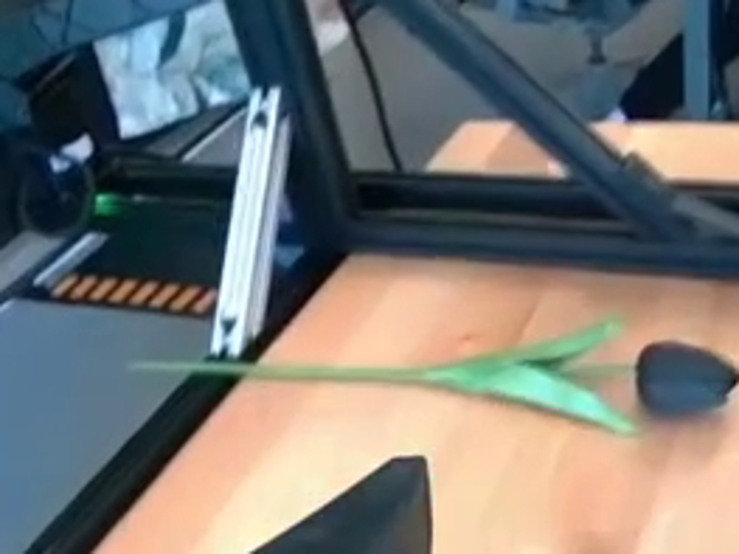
The image puts pixel [717, 43] at a depth of 173.2 cm.
Pixel [529, 170] and pixel [717, 43] are 129.3 cm apart.
In this image, the depth of pixel [529, 170] is roughly 63.8 cm.
The depth of pixel [144, 74] is 299.3 cm.
The camera is separated from pixel [411, 7] by 48.2 cm.
From the lens, pixel [198, 431] is about 49.0 cm away.
